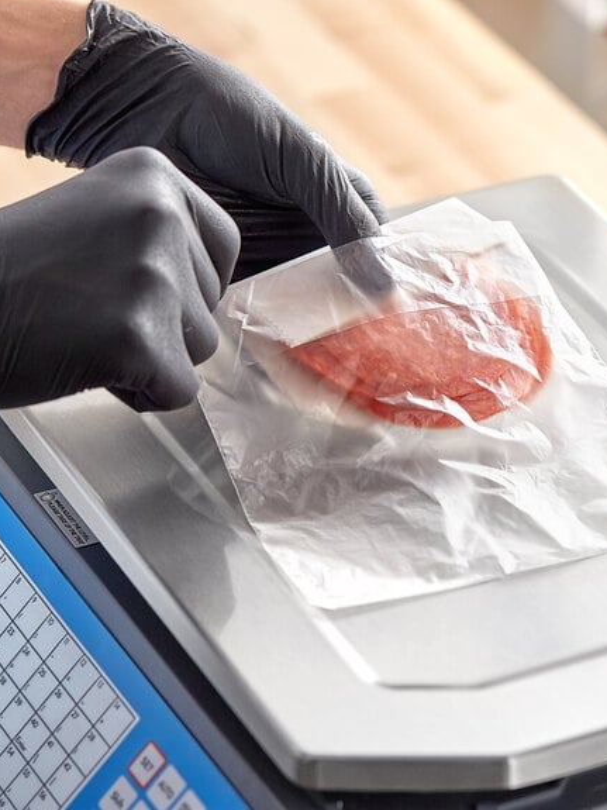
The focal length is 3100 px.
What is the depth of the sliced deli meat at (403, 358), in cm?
116.5
